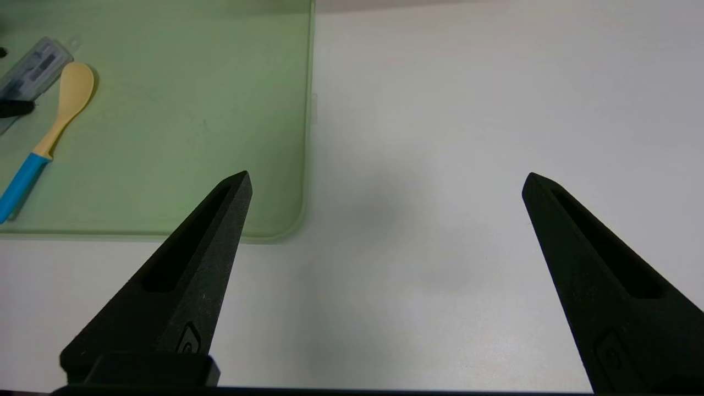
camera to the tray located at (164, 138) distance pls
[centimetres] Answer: 35.0
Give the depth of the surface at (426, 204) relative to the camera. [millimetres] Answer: 310
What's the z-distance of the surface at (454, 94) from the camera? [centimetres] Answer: 32.3
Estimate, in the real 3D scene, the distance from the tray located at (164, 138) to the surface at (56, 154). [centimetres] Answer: 12.0
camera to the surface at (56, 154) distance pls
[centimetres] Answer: 36.2
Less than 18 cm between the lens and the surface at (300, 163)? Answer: Nope
